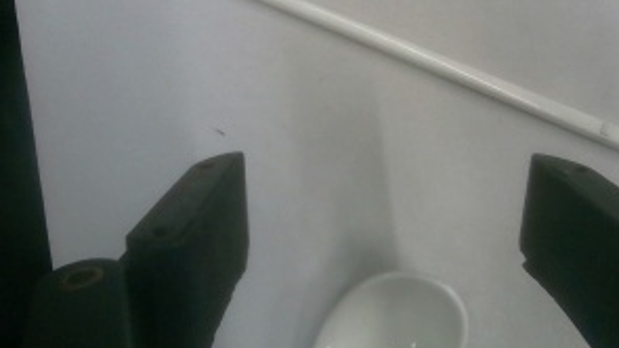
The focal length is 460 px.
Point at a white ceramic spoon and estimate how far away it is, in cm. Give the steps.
Position in the image: (391, 338)
Edges: (319, 337), (466, 337)
Size in pixels = 466 - 319 = 147 px
True size ≈ 4.9 cm
Depth = focal length * true size / size in pixels = 460 * 4.9 / 147 = 15.3 cm
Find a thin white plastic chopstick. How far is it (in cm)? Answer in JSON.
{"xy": [573, 120], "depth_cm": 17.1}
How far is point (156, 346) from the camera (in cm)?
6.9
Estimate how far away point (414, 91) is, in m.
0.16
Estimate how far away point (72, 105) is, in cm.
14.2
